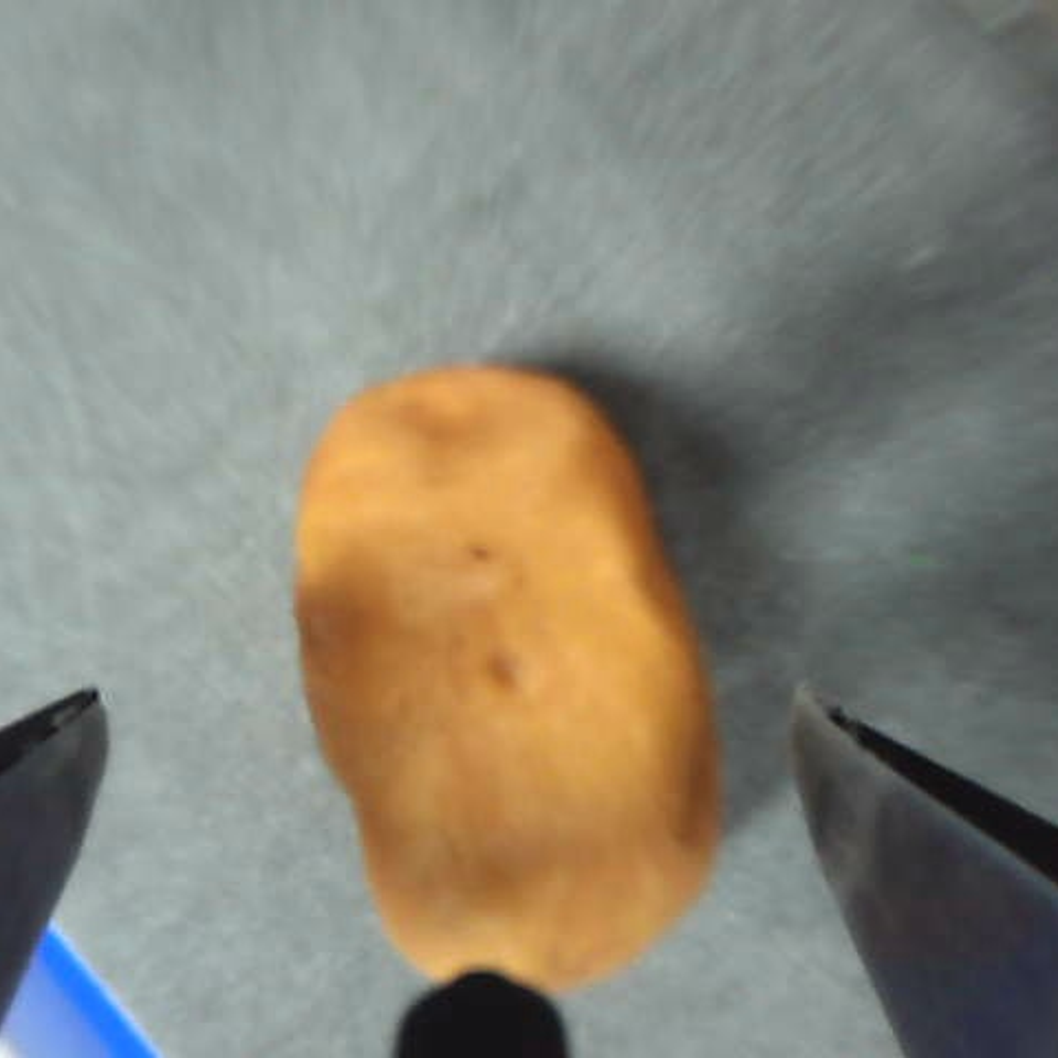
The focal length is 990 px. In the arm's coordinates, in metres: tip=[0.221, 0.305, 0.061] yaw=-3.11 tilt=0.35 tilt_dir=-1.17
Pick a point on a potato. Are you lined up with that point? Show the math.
Potato: pixel (508, 695)
Where the gripper would land: (469, 716)
Offset right in the picture ≈ 0.005 m
Offset up in the picture ≈ 0.003 m
Picture right, in the arm's axes = (cos(yaw), sin(yaw)) = (cos(-3.11), sin(-3.11)) = (-1.000, -0.032)
Picture up, in the arm's axes = (-sin(yaw), cos(yaw)) = (0.032, -1.000)
Move = offset right × picture right + offset up × picture up = 0.005 × (-1.000, -0.032) + 0.003 × (0.032, -1.000) = (-0.005, -0.003) m
Target = tip + move = (0.221, 0.305) + (-0.005, -0.003) = (0.216, 0.302) m
Distance to move = √((-0.005)² + (-0.003)²) = 0.006 m
Lined up (within 0.02 m)? 0.006 < 0.02, so yes
